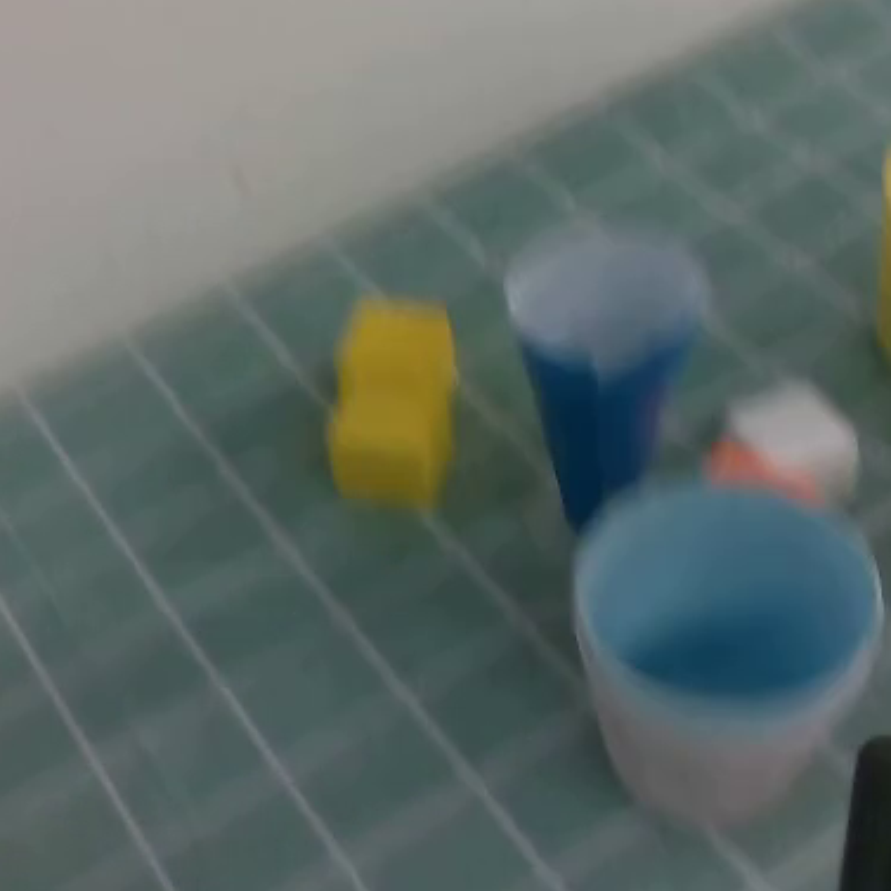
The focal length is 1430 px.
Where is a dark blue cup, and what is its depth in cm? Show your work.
Pixel: (606, 306)
Edges: (589, 228), (651, 456)
Span in pixels = √((651 − 589)² + (456 − 228)²) = 236 px
Real span ≈ 7.7 cm
Depth = focal length × real span / span in pixels = 1430 × 7.7 / 236 = 46.7 cm
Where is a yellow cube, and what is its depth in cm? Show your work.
Pixel: (391, 438)
Edges: (329, 447), (450, 447)
Span in pixels = 450 − 329 = 121 px
Real span ≈ 4.7 cm
Depth = focal length × real span / span in pixels = 1430 × 4.7 / 121 = 55.5 cm
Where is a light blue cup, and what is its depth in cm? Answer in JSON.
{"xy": [726, 601], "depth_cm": 43.1}
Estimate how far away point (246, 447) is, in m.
0.570
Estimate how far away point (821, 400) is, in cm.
52.8
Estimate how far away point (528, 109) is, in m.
0.665
